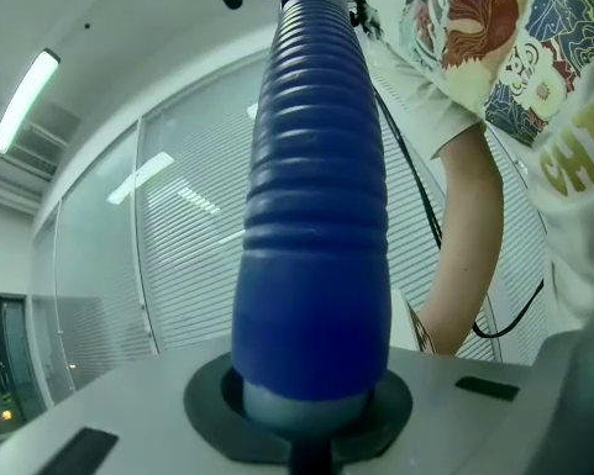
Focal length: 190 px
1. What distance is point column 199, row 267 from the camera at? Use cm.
~66.2 cm.
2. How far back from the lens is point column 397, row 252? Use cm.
~58.3 cm.
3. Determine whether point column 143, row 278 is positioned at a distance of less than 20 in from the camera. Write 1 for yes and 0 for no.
0
